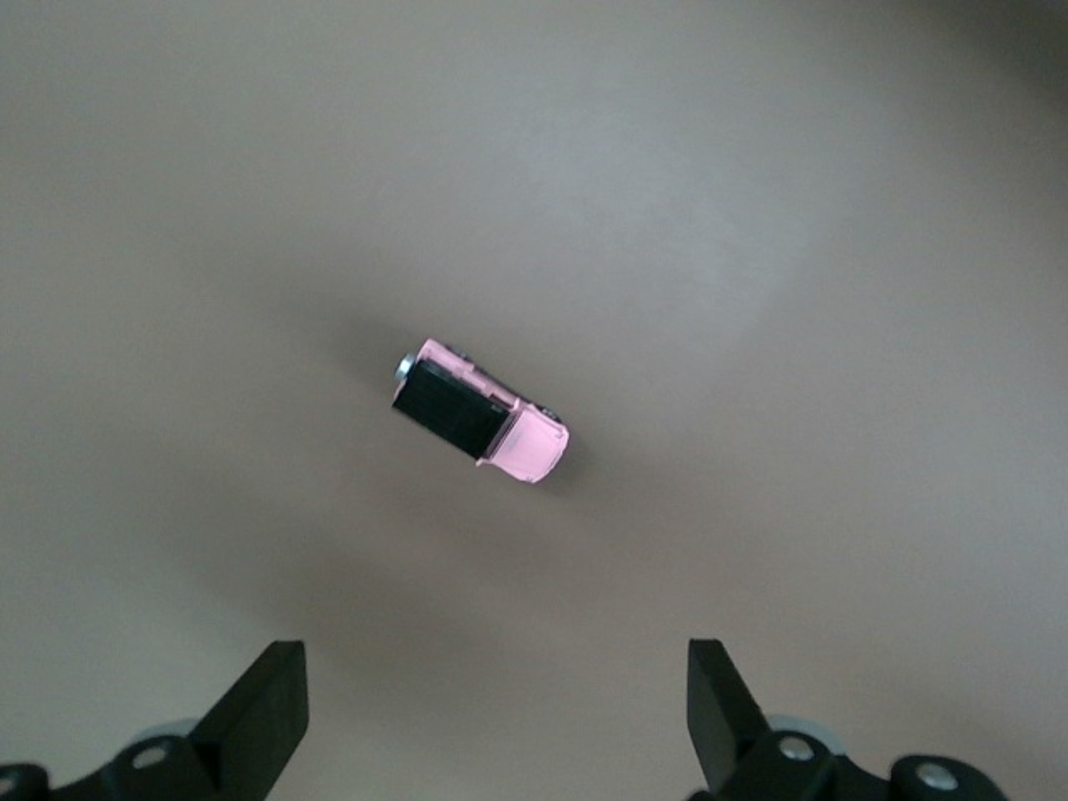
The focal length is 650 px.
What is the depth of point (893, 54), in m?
0.432
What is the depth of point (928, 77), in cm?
43.5
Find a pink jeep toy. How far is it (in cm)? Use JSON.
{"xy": [513, 434], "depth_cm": 45.1}
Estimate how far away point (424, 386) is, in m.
0.438
